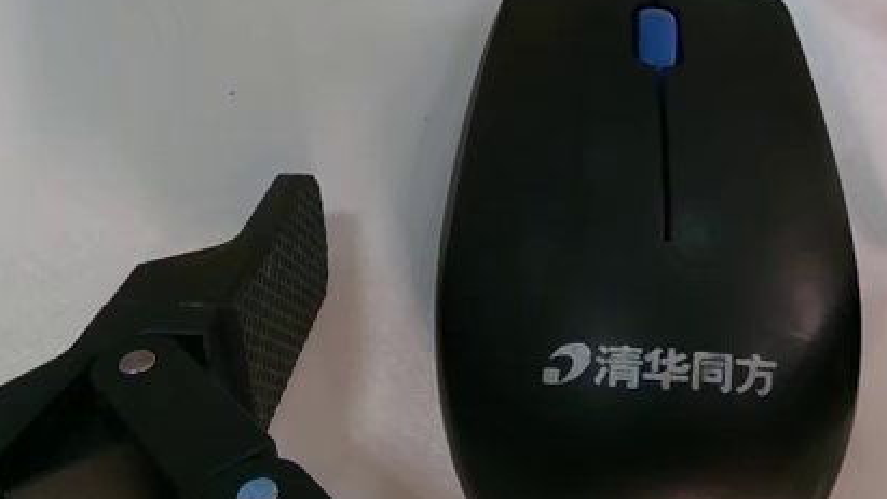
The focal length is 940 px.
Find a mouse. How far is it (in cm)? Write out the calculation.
Position in the image: (650, 297)
Edges: (440, 283), (856, 264)
Size in pixels = sqrt((856 - 440)^2 + (283 - 264)^2) = 416 px
Actual size ≈ 6.1 cm
Distance from the camera = focal length * actual size / size in pixels = 940 * 6.1 / 416 = 13.8 cm
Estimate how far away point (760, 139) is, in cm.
14.5
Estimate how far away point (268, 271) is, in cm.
12.2
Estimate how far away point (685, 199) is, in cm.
13.6
